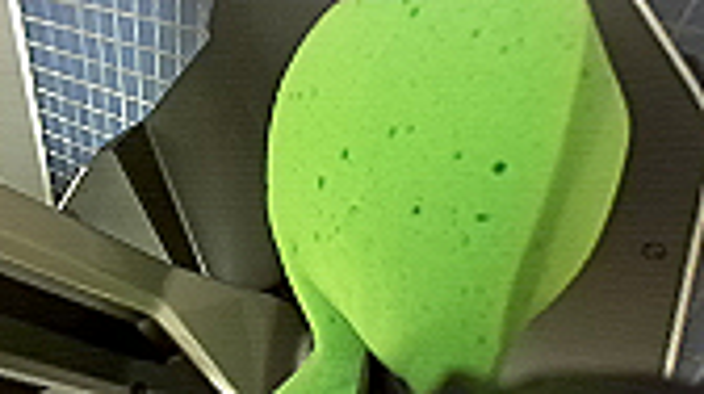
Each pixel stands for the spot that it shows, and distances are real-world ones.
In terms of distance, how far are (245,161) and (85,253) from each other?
6.50 inches

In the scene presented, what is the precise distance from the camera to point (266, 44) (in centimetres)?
26.7

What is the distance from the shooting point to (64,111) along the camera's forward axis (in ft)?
2.792

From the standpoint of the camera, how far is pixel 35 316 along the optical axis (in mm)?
197

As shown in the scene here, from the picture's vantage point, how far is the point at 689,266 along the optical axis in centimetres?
17.8

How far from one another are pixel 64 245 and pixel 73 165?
0.895 metres

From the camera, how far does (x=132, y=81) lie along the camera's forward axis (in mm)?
725

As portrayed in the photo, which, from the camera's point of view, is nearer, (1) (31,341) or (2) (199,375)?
(1) (31,341)

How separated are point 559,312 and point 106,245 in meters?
0.261

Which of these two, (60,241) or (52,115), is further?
(52,115)

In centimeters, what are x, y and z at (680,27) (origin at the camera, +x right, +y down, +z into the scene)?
(34.3, -17.5, 36.7)

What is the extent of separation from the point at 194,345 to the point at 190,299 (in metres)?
0.027

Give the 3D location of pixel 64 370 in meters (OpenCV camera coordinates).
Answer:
(-0.137, 0.084, 0.179)

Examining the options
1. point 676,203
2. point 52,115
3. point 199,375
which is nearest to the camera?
point 676,203

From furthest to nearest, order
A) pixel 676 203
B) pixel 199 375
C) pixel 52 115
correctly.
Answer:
pixel 52 115 > pixel 199 375 > pixel 676 203

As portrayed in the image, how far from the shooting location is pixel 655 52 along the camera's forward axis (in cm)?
16.3

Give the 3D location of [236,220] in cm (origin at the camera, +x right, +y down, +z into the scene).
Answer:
(-10.4, 2.0, 36.2)

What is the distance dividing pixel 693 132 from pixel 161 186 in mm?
437

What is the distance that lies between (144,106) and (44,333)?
25.73 inches

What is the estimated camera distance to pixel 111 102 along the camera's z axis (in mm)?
772

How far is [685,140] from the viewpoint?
0.167 meters

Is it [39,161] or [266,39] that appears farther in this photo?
[39,161]

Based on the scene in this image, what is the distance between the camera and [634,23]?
0.540ft
